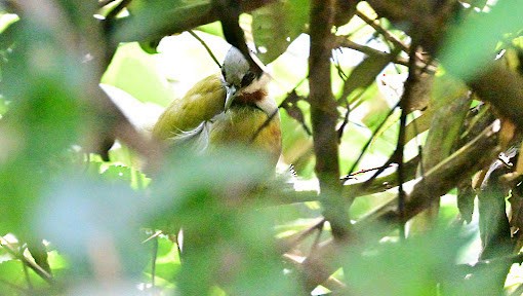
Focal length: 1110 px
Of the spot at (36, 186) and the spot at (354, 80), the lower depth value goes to the spot at (36, 186).
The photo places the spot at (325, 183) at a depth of 0.623 m.
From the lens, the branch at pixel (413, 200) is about 0.650 m away.
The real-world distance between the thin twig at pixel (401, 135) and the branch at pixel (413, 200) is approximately 0.045 m.
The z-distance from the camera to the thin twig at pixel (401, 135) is 0.629 m.
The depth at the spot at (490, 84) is 0.662 m.
